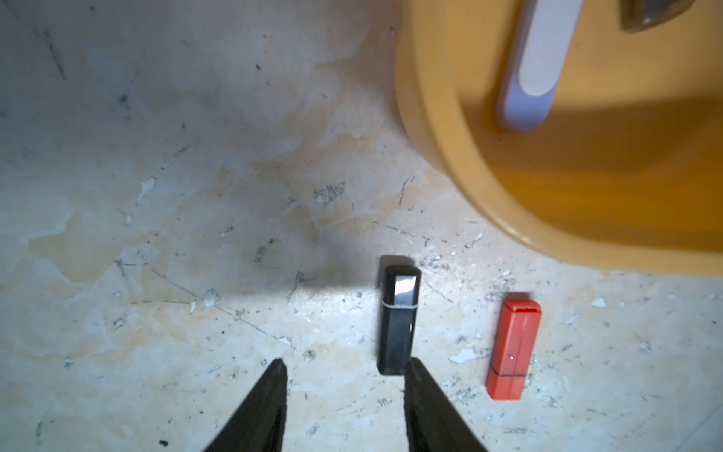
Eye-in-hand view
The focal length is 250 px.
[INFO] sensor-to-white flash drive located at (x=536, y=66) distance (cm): 9.7
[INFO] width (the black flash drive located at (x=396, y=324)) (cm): 1.8
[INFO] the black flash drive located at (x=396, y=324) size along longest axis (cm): 5.7
